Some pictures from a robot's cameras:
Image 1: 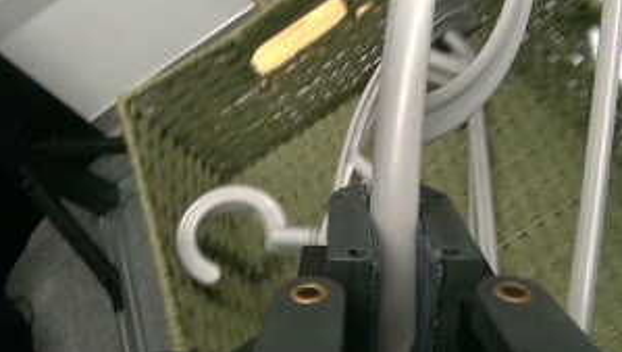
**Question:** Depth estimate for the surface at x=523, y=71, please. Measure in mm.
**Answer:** Its depth is about 321 mm.

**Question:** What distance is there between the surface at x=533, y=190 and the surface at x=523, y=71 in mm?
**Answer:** 92 mm or so.

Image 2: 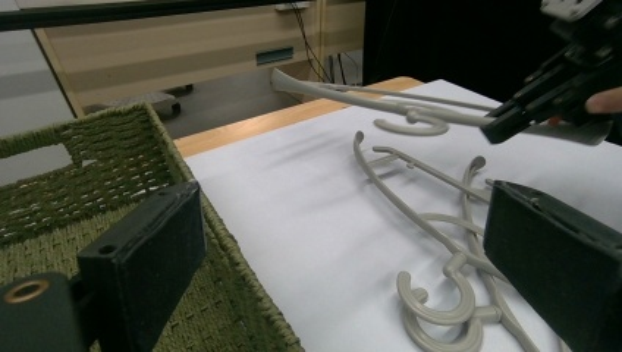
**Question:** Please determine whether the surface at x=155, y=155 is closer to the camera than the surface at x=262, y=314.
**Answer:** no

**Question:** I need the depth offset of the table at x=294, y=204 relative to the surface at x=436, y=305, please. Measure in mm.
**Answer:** 102 mm behind.

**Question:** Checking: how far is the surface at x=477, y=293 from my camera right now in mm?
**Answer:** Close to 292 mm.

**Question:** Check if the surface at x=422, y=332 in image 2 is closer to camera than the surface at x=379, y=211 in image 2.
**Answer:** yes

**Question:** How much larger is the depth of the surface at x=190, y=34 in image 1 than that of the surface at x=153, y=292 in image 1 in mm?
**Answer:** By about 305 mm.

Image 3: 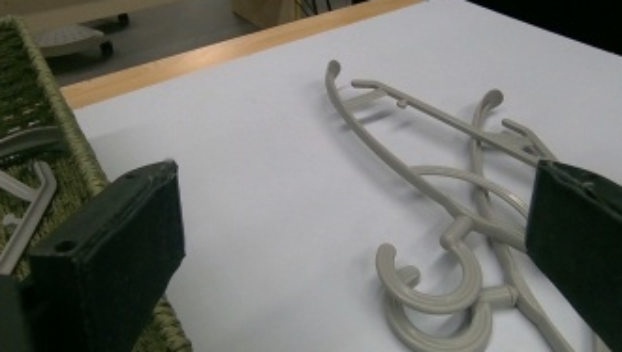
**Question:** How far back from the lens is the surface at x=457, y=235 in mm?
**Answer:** I'd say 271 mm.

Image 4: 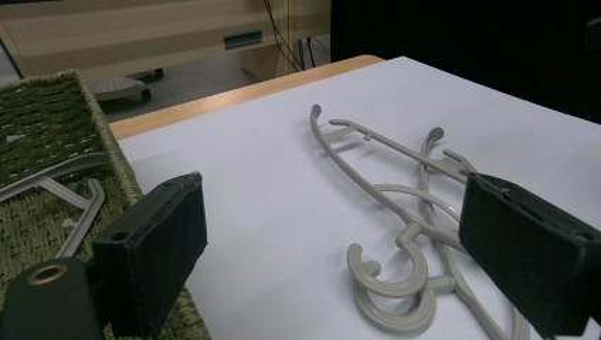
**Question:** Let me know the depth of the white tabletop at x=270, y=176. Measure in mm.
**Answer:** That's 363 mm.

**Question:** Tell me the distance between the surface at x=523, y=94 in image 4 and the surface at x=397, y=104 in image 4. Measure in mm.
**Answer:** I get 632 mm.

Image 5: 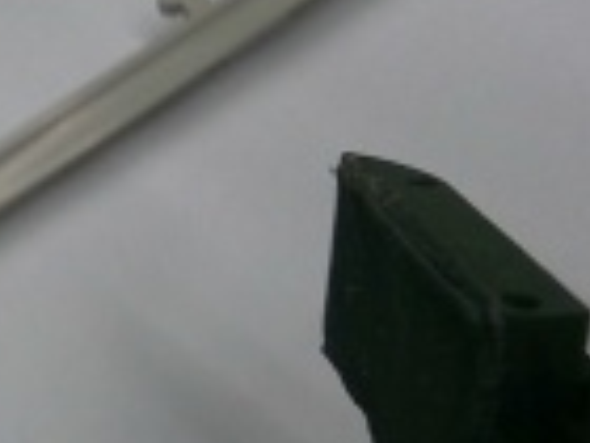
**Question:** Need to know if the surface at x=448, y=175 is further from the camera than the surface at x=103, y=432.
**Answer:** yes

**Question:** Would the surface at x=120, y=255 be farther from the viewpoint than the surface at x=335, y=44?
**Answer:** no

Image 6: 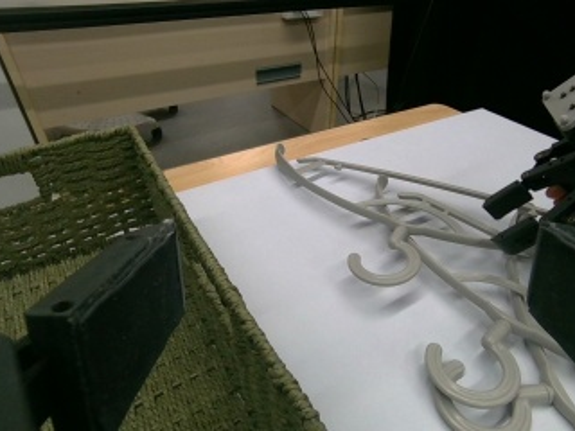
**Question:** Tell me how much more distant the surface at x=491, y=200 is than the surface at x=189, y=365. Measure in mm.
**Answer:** I'd say 65 mm.

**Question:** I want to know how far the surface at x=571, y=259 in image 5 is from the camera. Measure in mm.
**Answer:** About 164 mm.

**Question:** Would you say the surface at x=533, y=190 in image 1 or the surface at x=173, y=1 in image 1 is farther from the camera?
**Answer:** I think the surface at x=173, y=1 in image 1.

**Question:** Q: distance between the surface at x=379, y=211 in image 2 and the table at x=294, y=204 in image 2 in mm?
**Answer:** Around 102 mm, point to point.

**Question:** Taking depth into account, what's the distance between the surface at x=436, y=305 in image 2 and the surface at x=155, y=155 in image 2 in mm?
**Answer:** They're about 336 mm apart.

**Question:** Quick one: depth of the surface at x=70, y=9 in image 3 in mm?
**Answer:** Its depth is about 1237 mm.

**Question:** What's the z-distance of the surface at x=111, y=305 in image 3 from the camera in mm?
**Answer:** Its depth is about 69 mm.

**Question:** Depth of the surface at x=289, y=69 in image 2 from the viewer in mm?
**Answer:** Roughly 1957 mm.

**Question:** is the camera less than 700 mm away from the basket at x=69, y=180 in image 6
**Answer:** yes

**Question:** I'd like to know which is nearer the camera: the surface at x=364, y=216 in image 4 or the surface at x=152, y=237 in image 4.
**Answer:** The closer one is the surface at x=152, y=237 in image 4.

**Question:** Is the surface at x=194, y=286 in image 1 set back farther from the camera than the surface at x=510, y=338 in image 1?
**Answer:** yes

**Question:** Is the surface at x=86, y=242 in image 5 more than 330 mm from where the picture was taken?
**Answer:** no

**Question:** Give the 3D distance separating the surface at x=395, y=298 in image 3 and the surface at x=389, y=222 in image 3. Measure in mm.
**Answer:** Around 77 mm.

